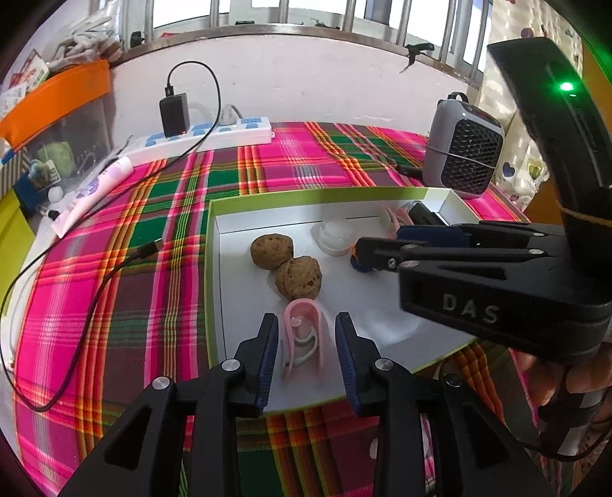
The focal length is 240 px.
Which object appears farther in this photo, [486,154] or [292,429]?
[486,154]

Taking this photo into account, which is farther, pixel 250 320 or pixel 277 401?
pixel 250 320

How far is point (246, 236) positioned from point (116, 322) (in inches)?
4.95

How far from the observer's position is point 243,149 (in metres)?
0.305

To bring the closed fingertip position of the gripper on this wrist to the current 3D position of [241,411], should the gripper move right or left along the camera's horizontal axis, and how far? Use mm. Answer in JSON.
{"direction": "left", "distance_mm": 21}

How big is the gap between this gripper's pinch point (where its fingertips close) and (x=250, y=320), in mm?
36

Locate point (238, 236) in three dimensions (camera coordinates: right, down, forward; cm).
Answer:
(-5.5, -1.9, 18.7)

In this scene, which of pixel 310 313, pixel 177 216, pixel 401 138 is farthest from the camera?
pixel 401 138

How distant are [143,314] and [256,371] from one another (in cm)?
11.5

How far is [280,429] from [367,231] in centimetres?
16.9

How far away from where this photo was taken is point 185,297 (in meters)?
0.149

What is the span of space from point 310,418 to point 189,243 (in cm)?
15.8

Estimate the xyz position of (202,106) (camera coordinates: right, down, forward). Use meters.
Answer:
(-0.214, -0.320, 0.379)

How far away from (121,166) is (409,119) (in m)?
0.634

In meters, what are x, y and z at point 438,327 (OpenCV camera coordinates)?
(0.097, 0.049, 0.147)

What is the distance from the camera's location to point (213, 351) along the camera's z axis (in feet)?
0.322

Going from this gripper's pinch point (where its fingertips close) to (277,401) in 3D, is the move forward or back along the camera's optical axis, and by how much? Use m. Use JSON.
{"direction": "back", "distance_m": 0.020}

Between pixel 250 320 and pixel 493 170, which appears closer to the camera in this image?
pixel 250 320

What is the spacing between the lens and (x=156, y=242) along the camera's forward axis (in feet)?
0.557

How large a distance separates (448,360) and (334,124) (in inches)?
18.13

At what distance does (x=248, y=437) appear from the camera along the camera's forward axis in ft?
0.314

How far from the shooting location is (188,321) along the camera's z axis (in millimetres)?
137

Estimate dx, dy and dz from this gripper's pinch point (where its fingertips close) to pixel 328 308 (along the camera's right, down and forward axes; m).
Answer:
(0.015, -0.003, 0.022)

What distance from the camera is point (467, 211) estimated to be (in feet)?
0.644

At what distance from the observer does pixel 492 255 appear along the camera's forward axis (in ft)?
0.230

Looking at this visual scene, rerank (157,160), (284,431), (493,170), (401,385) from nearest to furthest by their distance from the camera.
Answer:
(401,385) < (284,431) < (493,170) < (157,160)

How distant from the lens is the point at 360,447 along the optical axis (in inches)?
3.76
